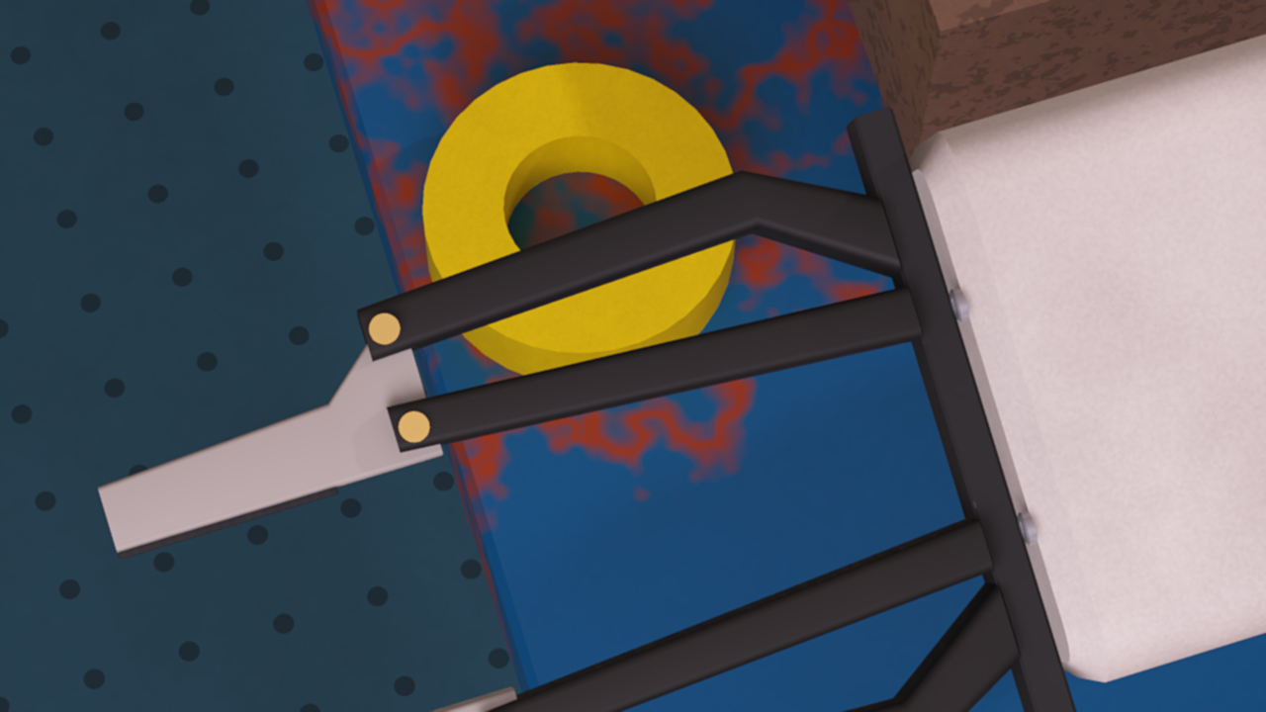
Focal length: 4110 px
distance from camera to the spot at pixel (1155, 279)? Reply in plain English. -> 59.6cm from the camera.
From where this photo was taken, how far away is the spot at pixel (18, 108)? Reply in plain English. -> Close to 189.9cm.
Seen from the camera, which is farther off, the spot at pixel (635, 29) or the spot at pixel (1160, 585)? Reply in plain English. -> The spot at pixel (635, 29) is further.
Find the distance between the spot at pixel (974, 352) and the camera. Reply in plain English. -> Roughly 60.3cm from the viewpoint.
